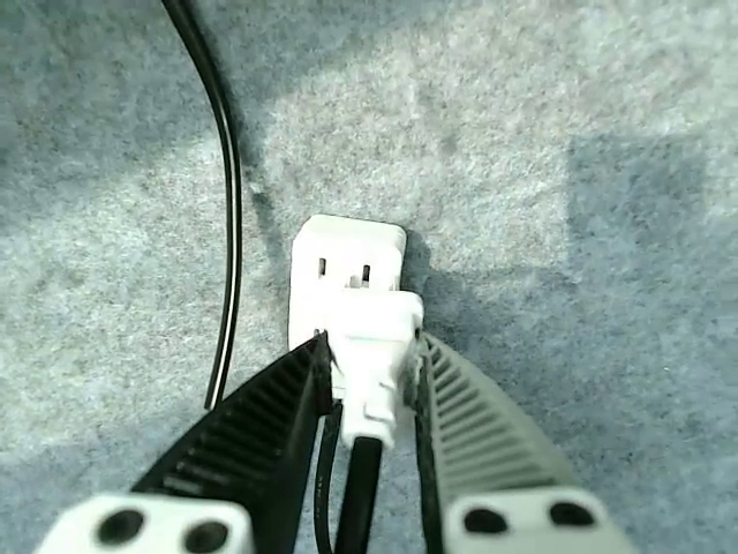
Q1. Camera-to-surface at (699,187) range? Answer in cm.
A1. 15 centimetres

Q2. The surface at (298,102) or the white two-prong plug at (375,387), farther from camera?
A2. the surface at (298,102)

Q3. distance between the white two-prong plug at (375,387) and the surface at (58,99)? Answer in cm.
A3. 12 centimetres

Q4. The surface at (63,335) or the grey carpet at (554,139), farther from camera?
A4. the surface at (63,335)

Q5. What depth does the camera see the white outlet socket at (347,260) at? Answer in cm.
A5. 14 centimetres

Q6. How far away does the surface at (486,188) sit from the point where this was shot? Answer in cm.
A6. 15 centimetres

